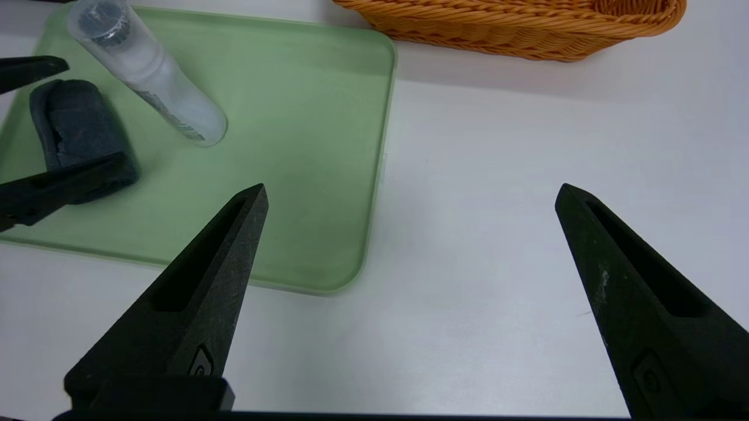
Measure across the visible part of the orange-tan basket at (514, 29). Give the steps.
True size ≈ 24.7 cm
Edges: (379, 31), (667, 31)
Size in the image = 667 - 379 = 288 px
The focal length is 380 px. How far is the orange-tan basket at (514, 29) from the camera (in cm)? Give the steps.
Distance = focal length × true size / size in the image = 380 × 24.7 / 288 = 32.6 cm
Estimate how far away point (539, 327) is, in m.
0.320
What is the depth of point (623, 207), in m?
0.344
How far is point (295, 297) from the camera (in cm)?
33.4
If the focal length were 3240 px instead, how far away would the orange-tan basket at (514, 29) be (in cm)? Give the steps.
Distance = focal length × true size / size in the image = 3240 × 24.7 / 288 = 277.9 cm
